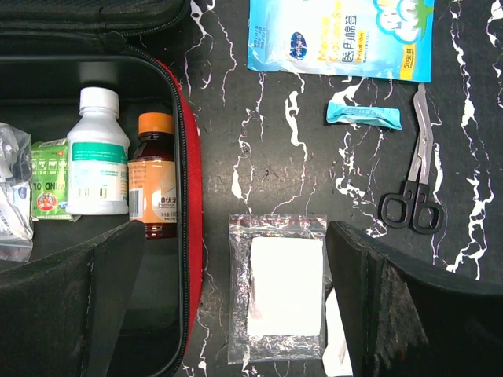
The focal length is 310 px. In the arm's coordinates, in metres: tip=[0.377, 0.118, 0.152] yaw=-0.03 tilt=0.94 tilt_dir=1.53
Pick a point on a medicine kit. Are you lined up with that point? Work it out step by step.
Medicine kit: pixel (64, 46)
Where the gripper would land if lowered vertically: (236, 219)
Offset right in the picture ≈ -0.112 m
Offset up in the picture ≈ 0.114 m
Picture right, in the arm's axes = (cos(yaw), sin(yaw)) = (cos(-0.03), sin(-0.03)) = (1.000, -0.030)
Picture up, in the arm's axes = (-sin(yaw), cos(yaw)) = (0.030, 1.000)
Move = offset right × picture right + offset up × picture up = -0.112 × (1.000, -0.030) + 0.114 × (0.030, 1.000) = (-0.109, 0.117) m
Goal = tip + move = (0.377, 0.118) + (-0.109, 0.117) = (0.268, 0.235) m
Length of the move = √((-0.109)² + 0.117²) = 0.160 m
Lined up (within 0.02 m)? 0.160 ≥ 0.02, so no
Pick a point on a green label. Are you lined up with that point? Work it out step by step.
Green label: pixel (104, 152)
Where the gripper would land if lowered vertically: (236, 219)
Offset right in the picture ≈ -0.101 m
Offset up in the picture ≈ 0.051 m
Picture right, in the arm's axes = (cos(yaw), sin(yaw)) = (cos(-0.03), sin(-0.03)) = (1.000, -0.030)
Picture up, in the arm's axes = (-sin(yaw), cos(yaw)) = (0.030, 1.000)
Move = offset right × picture right + offset up × picture up = -0.101 × (1.000, -0.030) + 0.051 × (0.030, 1.000) = (-0.099, 0.054) m
Goal = tip + move = (0.377, 0.118) + (-0.099, 0.054) = (0.278, 0.172) m
Length of the move = √((-0.099)² + 0.054²) = 0.113 m
Lined up (within 0.02 m)? 0.113 ≥ 0.02, so no
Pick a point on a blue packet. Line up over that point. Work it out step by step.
Blue packet: pixel (369, 38)
Where the gripper would land if lowered vertically: (236, 219)
Offset right in the picture ≈ 0.122 m
Offset up in the picture ≈ 0.168 m
Picture right, in the arm's axes = (cos(yaw), sin(yaw)) = (cos(-0.03), sin(-0.03)) = (1.000, -0.030)
Picture up, in the arm's axes = (-sin(yaw), cos(yaw)) = (0.030, 1.000)
Move = offset right × picture right + offset up × picture up = 0.122 × (1.000, -0.030) + 0.168 × (0.030, 1.000) = (0.127, 0.164) m
Goal = tip + move = (0.377, 0.118) + (0.127, 0.164) = (0.504, 0.282) m
Length of the move = √(0.127² + 0.164²) = 0.207 m
Lined up to begin with (within 0.02 m)? 0.207 ≥ 0.02, so no
